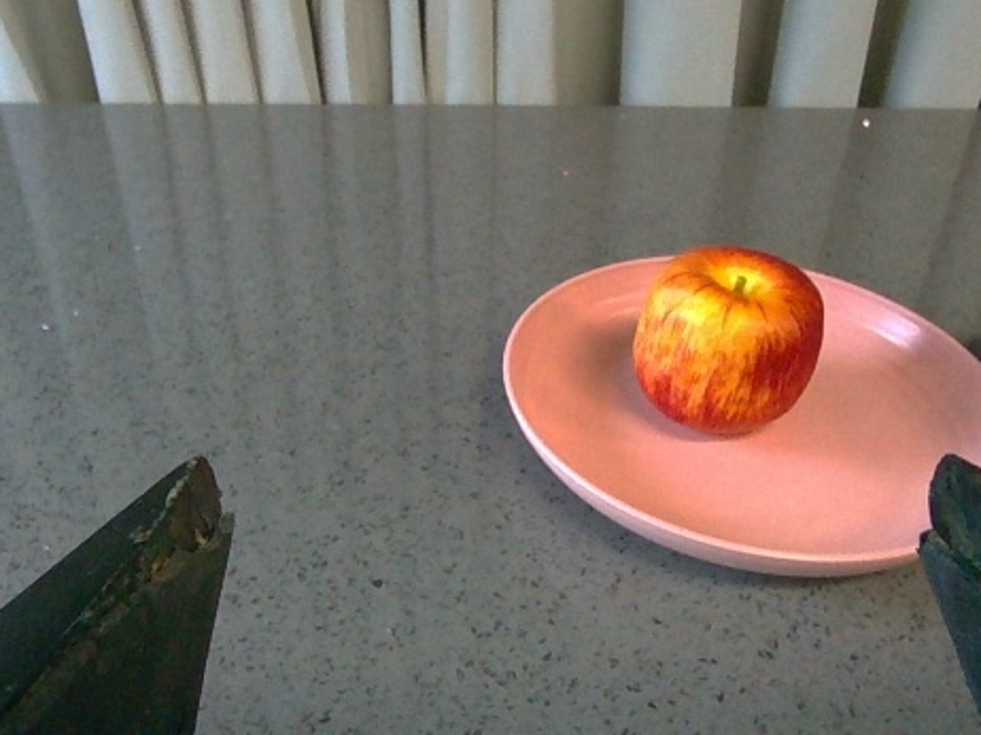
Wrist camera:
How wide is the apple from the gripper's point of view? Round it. 7 centimeters
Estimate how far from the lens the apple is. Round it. 30 centimeters
